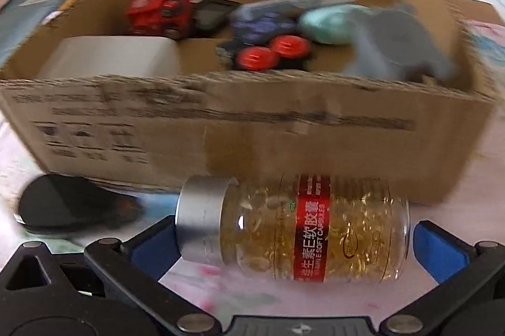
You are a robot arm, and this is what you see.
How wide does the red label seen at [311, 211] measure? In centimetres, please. 1.2 centimetres
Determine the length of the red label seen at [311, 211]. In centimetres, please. 4.3 centimetres
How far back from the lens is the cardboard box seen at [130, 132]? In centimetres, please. 14.7 centimetres
